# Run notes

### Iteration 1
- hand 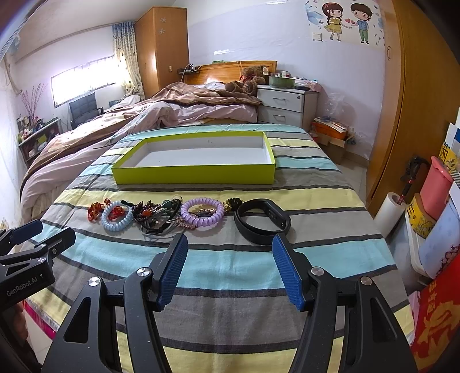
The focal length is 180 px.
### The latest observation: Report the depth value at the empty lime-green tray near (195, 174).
Roughly 25.6 centimetres.

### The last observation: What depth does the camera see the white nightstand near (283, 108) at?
Around 118.0 centimetres.


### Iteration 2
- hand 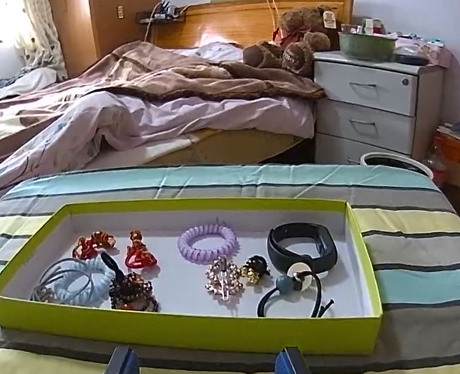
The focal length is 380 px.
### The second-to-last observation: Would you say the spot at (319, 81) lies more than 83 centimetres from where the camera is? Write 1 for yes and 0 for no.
1

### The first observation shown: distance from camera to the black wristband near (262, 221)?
Its depth is about 20.5 centimetres.

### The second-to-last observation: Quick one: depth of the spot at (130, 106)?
The spot at (130, 106) sits about 173.7 centimetres away.

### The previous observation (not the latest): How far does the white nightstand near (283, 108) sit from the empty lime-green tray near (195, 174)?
Just about 120.0 centimetres.

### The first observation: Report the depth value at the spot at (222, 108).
Looks like 109.8 centimetres.

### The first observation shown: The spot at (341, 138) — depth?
It's 119.6 centimetres away.

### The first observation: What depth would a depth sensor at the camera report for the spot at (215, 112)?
Looks like 106.9 centimetres.

